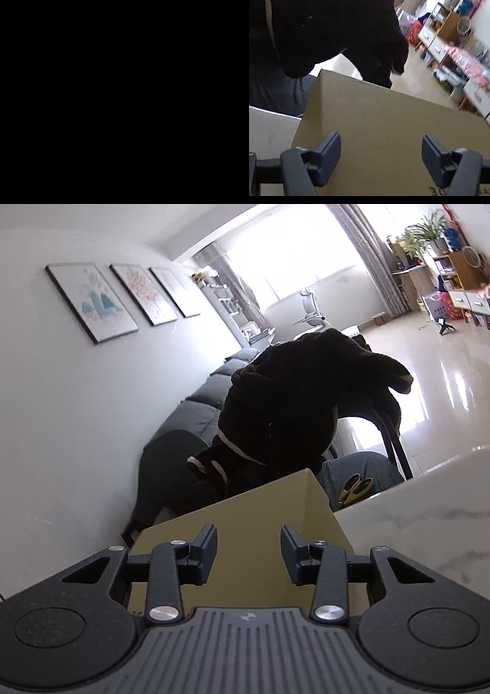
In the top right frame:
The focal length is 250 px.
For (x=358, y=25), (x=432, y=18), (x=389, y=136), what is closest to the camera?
(x=389, y=136)

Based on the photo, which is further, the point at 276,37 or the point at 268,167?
the point at 276,37

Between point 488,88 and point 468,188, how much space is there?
2.535 metres

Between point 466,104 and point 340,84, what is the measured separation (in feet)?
8.423

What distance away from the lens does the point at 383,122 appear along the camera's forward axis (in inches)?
8.53

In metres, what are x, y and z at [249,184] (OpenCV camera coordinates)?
(-0.040, 0.029, 0.073)

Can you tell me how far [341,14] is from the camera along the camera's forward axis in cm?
78.9

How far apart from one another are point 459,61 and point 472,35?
22.47 inches

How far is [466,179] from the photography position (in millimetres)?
80

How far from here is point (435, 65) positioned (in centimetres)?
313.7

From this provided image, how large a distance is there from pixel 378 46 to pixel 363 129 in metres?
0.734

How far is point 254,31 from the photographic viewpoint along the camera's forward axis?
693 millimetres

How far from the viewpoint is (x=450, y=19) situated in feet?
10.064

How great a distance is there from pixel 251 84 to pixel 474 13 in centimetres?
306.7

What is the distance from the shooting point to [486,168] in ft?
0.306

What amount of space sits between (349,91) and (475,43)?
3.085m

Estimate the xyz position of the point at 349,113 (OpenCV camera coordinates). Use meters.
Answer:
(-0.017, 0.013, 0.208)

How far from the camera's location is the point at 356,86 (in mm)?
240

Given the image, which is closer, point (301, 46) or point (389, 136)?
point (389, 136)

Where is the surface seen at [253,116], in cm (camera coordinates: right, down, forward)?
(-15.6, 2.6, 31.4)

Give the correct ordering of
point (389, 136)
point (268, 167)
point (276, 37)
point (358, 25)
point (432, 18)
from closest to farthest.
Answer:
point (268, 167)
point (389, 136)
point (276, 37)
point (358, 25)
point (432, 18)

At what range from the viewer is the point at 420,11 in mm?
4028

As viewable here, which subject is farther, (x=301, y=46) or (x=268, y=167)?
(x=301, y=46)
